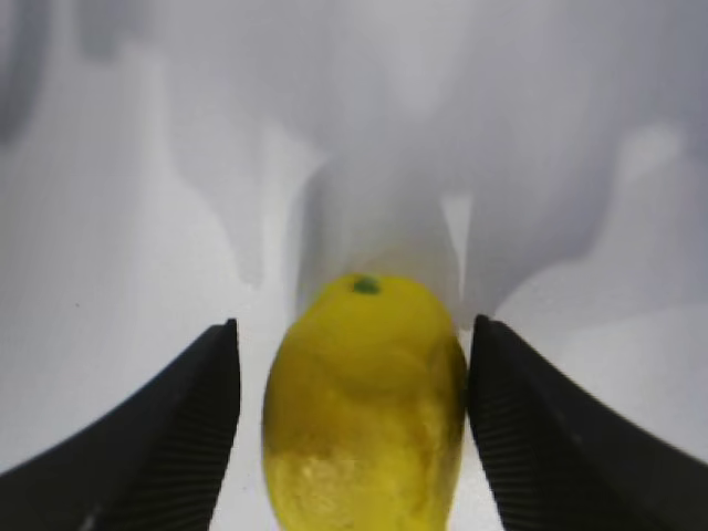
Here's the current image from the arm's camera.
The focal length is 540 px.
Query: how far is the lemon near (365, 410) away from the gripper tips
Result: 22 millimetres.
